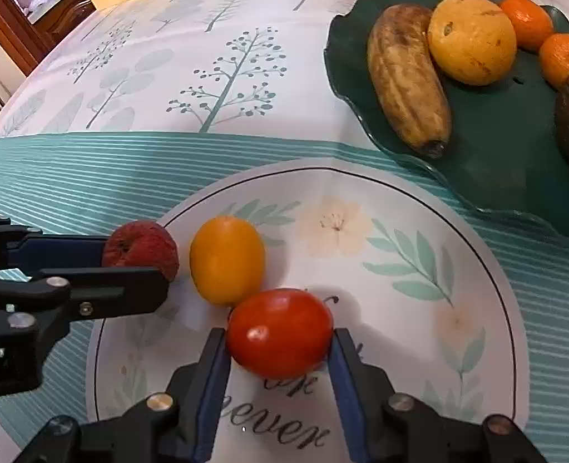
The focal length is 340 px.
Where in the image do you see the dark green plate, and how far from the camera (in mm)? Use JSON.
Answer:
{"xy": [500, 178], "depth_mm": 133}

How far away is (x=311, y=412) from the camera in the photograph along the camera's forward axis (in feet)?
0.379

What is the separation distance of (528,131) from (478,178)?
2.34 inches

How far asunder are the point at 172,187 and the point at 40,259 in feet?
0.282

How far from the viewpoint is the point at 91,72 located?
1.000ft

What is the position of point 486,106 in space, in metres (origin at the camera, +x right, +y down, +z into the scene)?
(0.113, -0.071, 0.158)

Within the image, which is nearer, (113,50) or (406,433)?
(406,433)

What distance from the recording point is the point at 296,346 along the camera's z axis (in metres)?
0.102

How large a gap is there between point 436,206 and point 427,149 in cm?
2.8

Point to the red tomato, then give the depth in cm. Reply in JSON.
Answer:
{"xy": [281, 332], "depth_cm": 10.3}

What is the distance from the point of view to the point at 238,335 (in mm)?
108

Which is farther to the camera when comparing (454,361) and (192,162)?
(192,162)

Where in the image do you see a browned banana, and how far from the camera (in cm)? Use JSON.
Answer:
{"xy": [409, 80], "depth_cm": 13.4}

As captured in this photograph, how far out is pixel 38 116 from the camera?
0.976 ft

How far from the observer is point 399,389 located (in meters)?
0.112

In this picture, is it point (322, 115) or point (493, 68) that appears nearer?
point (493, 68)

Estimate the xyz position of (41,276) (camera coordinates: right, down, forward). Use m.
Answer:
(-0.078, 0.014, 0.088)

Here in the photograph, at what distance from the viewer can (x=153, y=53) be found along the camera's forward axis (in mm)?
280

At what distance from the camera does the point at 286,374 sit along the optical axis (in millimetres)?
105

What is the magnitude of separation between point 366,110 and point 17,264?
0.568 feet
